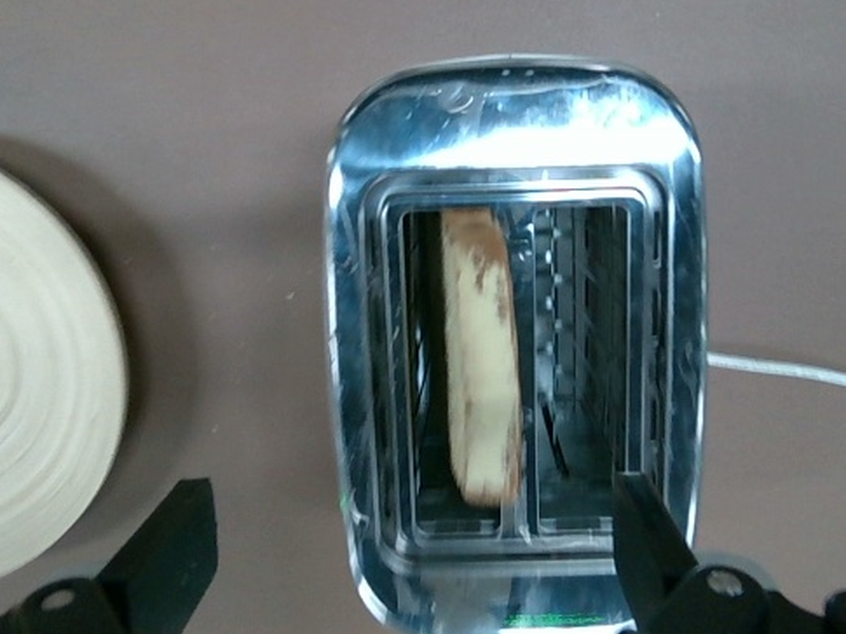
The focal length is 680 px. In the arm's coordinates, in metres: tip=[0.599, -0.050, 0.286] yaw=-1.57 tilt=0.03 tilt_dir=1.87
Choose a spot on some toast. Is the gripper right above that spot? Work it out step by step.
Toast: at (482, 362)
Where the gripper would land: (435, 371)
Gap right in the picture ≈ 0.017 m
Gap up in the picture ≈ 0.009 m
Picture right, in the arm's axes = (cos(yaw), sin(yaw)) = (cos(-1.57), sin(-1.57)) = (0.001, -1.000)
Picture up, in the arm's axes = (-sin(yaw), cos(yaw)) = (1.000, 0.001)
Move = gap right × picture right + gap up × picture up = 0.017 × (0.001, -1.000) + 0.009 × (1.000, 0.001) = (0.009, -0.017) m
Target = tip + move = (0.599, -0.050) + (0.009, -0.017) = (0.608, -0.067) m
Length of the move = √(0.009² + (-0.017)²) = 0.019 m
Lined up (within 0.02 m)? 0.019 < 0.02, so yes
